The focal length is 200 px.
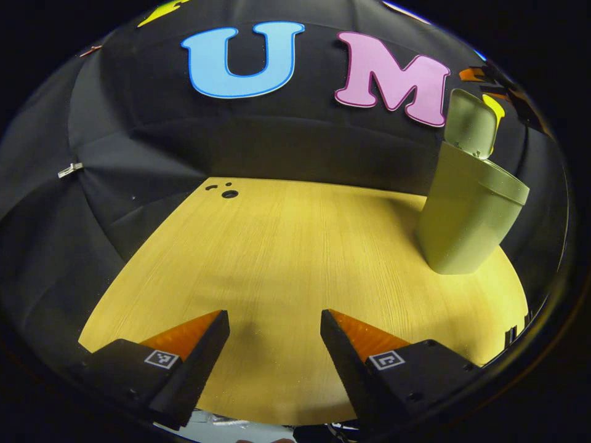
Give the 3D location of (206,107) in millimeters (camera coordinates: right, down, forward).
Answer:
(-246, -383, 444)

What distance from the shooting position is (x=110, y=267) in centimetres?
48.9

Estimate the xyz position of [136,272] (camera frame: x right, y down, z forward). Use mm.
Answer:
(-332, 123, 302)

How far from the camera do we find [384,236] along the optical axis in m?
0.475

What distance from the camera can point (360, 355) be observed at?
0.079m

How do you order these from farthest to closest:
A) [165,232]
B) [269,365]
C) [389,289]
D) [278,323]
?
[165,232]
[389,289]
[278,323]
[269,365]

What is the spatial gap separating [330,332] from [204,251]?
350 mm

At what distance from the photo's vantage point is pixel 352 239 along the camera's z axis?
464 mm

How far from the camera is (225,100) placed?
0.432m

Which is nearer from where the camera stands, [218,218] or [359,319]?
[359,319]

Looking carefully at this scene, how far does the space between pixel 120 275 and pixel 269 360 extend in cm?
36.5

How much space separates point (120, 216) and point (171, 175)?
10.88 inches

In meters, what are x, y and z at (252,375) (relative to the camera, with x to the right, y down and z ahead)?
(-0.050, 0.235, 0.183)

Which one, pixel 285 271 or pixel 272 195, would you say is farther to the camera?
pixel 272 195

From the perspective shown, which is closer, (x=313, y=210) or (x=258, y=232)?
(x=258, y=232)

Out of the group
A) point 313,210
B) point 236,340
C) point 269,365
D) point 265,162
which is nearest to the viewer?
point 269,365

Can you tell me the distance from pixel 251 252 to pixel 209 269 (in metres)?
0.097

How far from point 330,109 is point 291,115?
0.368 ft

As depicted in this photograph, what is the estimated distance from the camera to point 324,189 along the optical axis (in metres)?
0.687

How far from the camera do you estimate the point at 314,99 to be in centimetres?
43.7

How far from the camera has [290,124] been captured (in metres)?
0.503

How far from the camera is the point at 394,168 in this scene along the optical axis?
1.890ft

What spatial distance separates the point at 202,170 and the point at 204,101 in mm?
301
